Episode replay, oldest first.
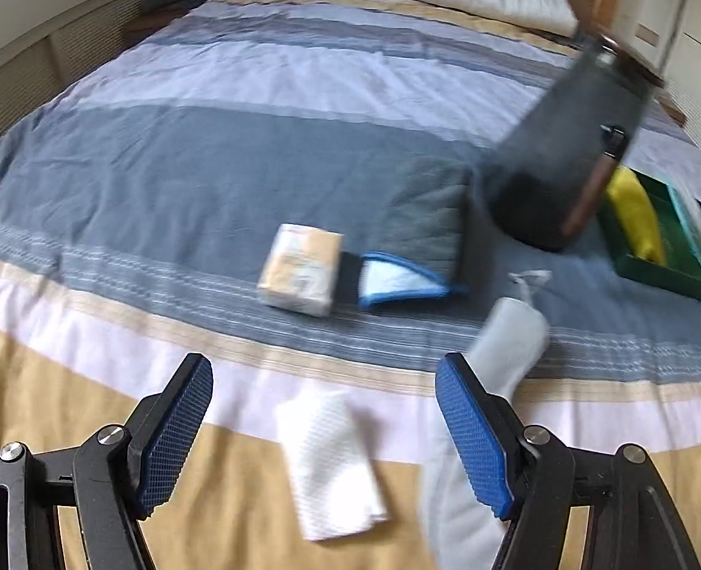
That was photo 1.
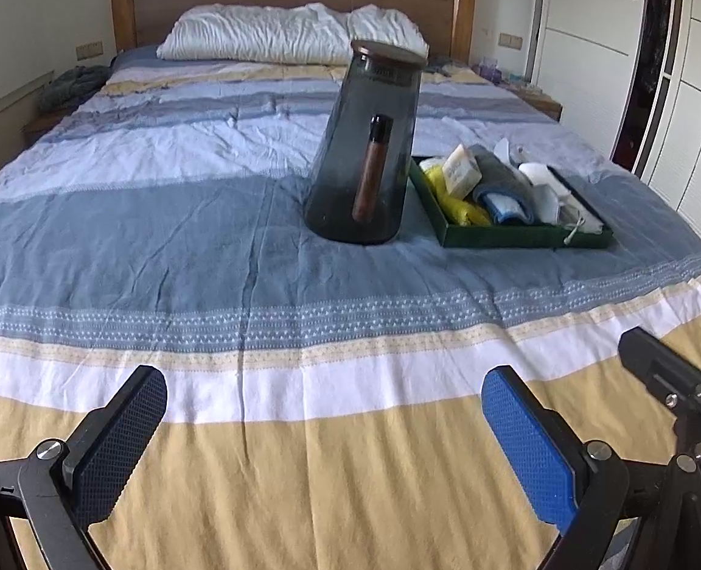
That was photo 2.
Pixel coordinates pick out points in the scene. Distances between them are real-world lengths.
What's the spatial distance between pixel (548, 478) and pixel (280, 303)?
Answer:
Approx. 320 mm.
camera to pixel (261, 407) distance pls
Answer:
Approx. 284 mm.
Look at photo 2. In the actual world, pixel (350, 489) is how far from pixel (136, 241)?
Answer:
Approx. 383 mm.
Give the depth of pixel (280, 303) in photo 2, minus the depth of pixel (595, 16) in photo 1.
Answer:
-743 mm.
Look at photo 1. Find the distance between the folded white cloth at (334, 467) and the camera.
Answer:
Approx. 216 mm.
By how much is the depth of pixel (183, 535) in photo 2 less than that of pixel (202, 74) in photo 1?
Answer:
339 mm.
